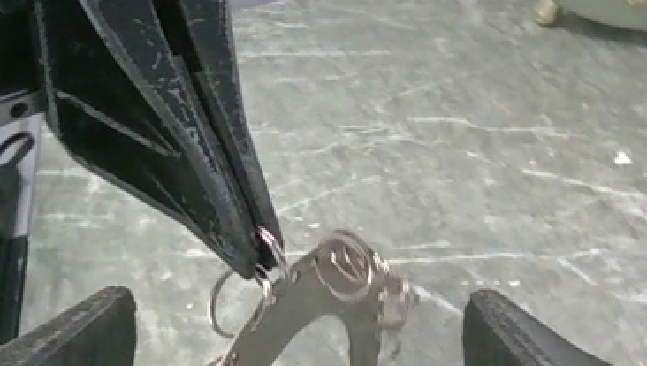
Report the point-to-point distance between point [396, 158] and point [66, 177]. (Unit: cm) 26.8 cm
Report the point-to-point distance between point [73, 11] and point [419, 45]. (Unit: cm) 49.4 cm
Report the point-to-point distance between point [322, 342] and point [478, 324]. (Unit: cm) 34.5 cm
Of point [478, 324] and point [73, 11], which one is farther from the camera? Point [73, 11]
Which object, point [396, 158] or point [322, 342], has more distance to the camera? Point [396, 158]
What's the depth to point [145, 292], in cm? 52.3 cm
What depth would a depth sensor at the camera report for point [66, 177], in cm? 62.3 cm
How far away from the viewer does point [419, 45] sit, in cm? 67.7 cm
